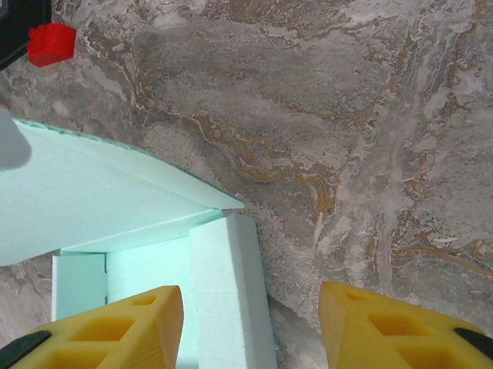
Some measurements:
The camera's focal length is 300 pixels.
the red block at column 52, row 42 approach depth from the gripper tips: 277 mm.
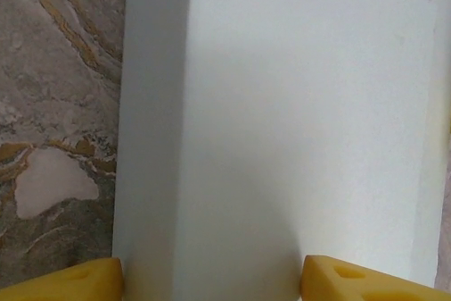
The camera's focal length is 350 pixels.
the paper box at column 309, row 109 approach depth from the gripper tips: 18 mm.
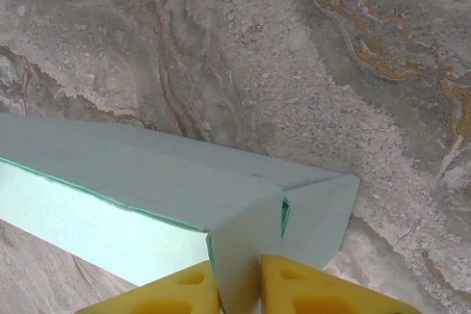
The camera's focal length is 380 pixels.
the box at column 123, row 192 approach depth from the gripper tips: 8 mm.
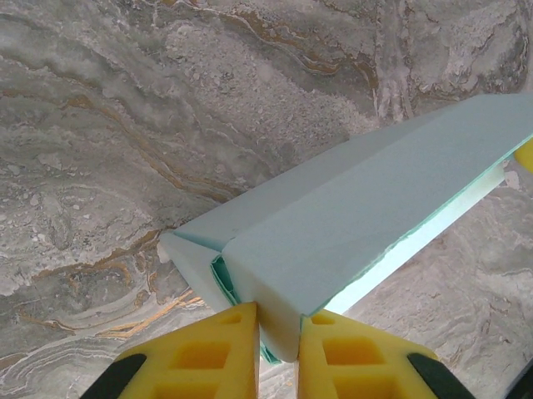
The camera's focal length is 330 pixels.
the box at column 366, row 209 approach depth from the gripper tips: 18 mm.
